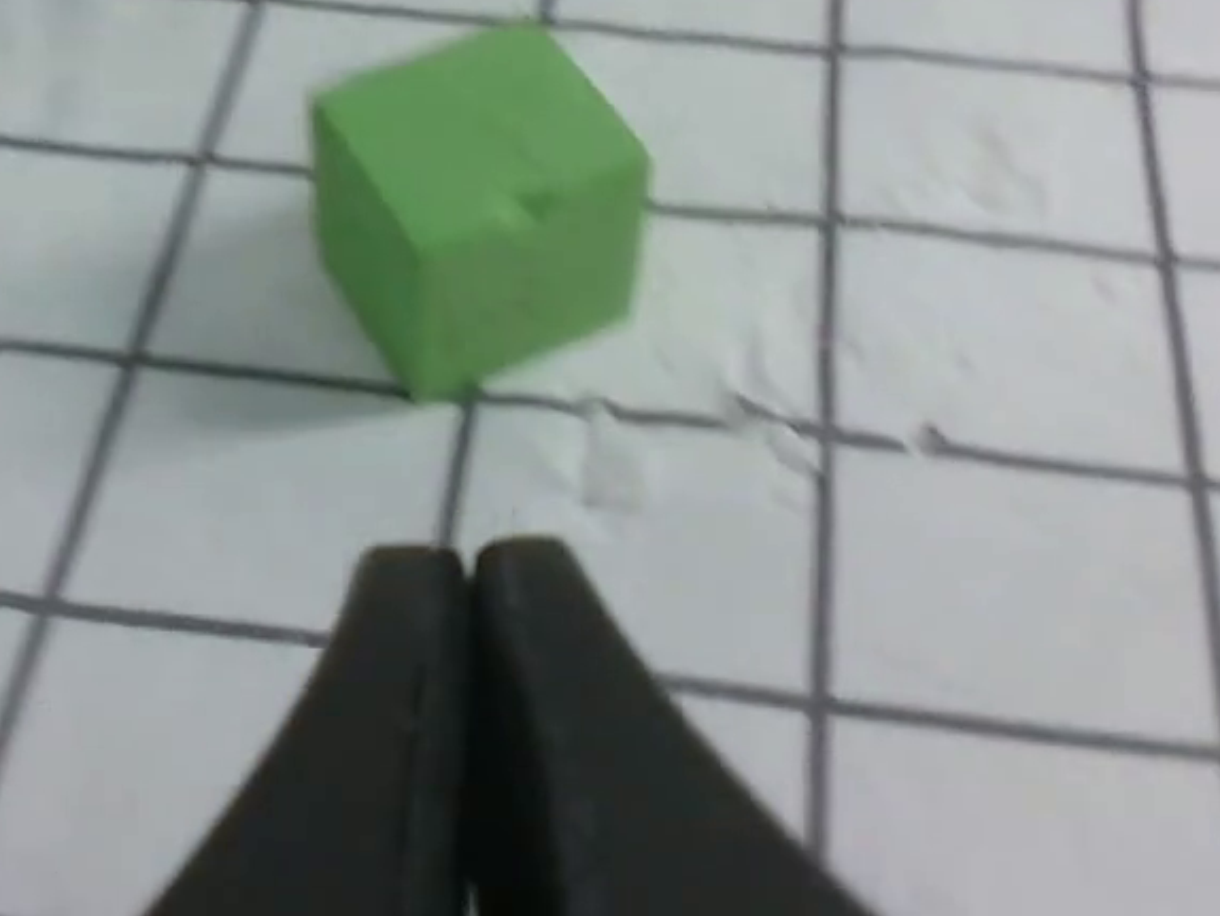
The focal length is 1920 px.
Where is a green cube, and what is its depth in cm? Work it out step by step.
Pixel: (479, 158)
Endpoints: (416, 60), (549, 347)
Span in the image = √((549 - 416)² + (347 - 60)²) = 316 px
True span ≈ 4.4 cm
Depth = focal length × true span / span in the image = 1920 × 4.4 / 316 = 26.7 cm
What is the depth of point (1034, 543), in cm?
24.9
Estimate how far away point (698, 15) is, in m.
0.32
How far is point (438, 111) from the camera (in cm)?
25.4
